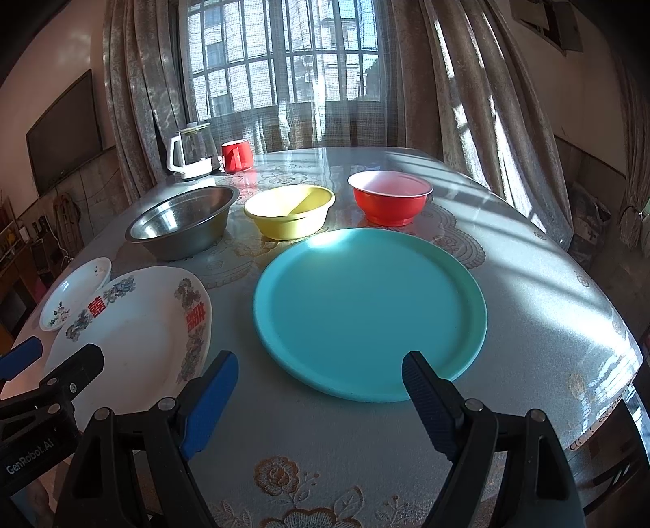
Of the two, the spot at pixel column 172, row 358 and the spot at pixel column 190, row 141, which one is farther back?

the spot at pixel column 190, row 141

Of the two, the spot at pixel column 288, row 352 and the spot at pixel column 339, row 220, which one is farther back?

the spot at pixel column 339, row 220

Of the two, the spot at pixel column 471, row 155 and the spot at pixel column 252, row 349, which one is farther back?

the spot at pixel column 471, row 155

What's the distance between the spot at pixel column 288, row 352 and the spot at pixel column 339, row 220?

~22.0 cm

The spot at pixel column 315, row 70: less than 37 cm from camera?

no

Estimate the true distance between the spot at pixel column 315, row 70 and the spot at pixel column 471, row 155.

~76.5 cm

How far from the spot at pixel column 172, row 358 is the spot at pixel column 252, row 349?

~6.6 cm

